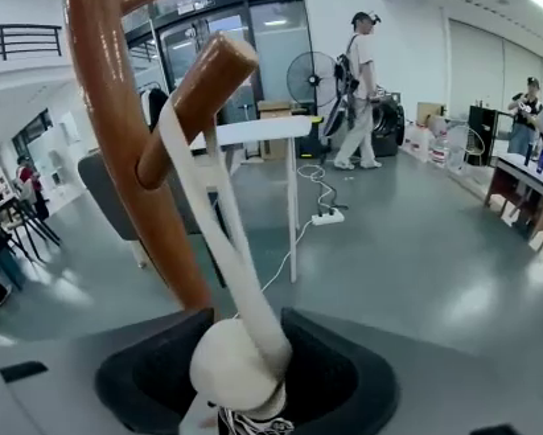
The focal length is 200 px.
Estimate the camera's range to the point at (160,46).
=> Around 2.46 m.
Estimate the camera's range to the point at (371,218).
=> Around 1.46 m.
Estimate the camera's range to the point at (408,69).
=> Around 2.32 m.
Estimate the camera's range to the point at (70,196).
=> Around 3.38 m.
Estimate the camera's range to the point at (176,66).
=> Around 2.70 m.
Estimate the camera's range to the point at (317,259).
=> Around 1.19 m.
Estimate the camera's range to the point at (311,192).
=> Around 1.87 m.
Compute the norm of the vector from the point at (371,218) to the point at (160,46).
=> Around 4.05 m.
